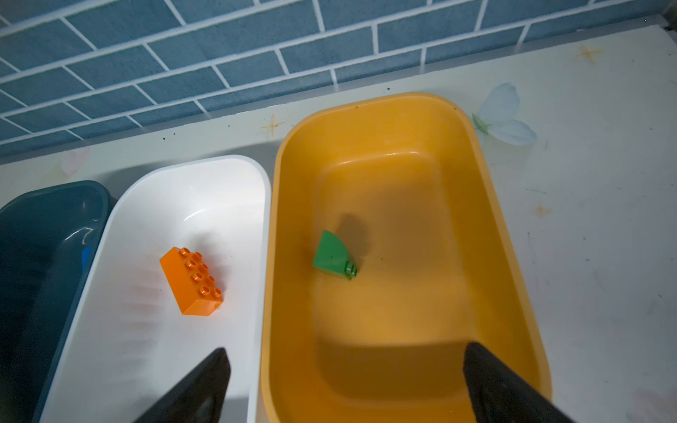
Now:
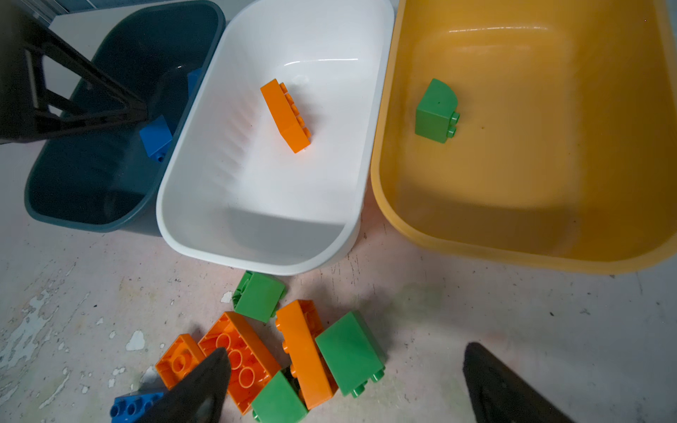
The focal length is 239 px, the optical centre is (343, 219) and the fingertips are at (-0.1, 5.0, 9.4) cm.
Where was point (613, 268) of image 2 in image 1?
out of view
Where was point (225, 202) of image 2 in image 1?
[136, 393]
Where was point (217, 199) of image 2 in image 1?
[125, 395]
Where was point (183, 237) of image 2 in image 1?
out of view
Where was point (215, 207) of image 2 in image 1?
[125, 404]
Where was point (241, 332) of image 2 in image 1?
out of view
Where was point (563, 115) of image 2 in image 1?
[447, 234]
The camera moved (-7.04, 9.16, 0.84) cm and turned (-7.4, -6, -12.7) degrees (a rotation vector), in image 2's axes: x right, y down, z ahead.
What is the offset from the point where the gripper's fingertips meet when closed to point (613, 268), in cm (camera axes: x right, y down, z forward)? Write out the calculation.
Same point in image 1: out of view, so can't triangulate
Estimated depth ≈ 11.5 cm
Right of the camera ≈ 13.0 cm
Down from the camera ≈ 2.2 cm
From the fingertips = (right, down, depth) - fingertips = (13.0, 2.2, 11.5) - (-0.1, 5.0, 9.4) = (13.1, -2.8, 2.1) cm
If I closed now, would that point be between the fingertips? no
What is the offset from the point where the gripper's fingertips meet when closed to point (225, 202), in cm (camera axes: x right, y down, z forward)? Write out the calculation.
Same point in image 1: (136, 393)
Lens distortion: small, but non-square pixels can throw off triangulation
Estimated depth ≈ 24.0 cm
Right of the camera = (x - centre x) · depth / focal length = (225 - 343) · 24.0 / 239 = -11.8 cm
Down from the camera = (y - centre y) · depth / focal length = (202 - 219) · 24.0 / 239 = -1.7 cm
From the fingertips = (right, down, depth) - fingertips = (-11.8, -1.7, 24.0) - (-0.1, 5.0, 9.4) = (-11.7, -6.7, 14.6) cm
If I closed now, would that point be between the fingertips? no
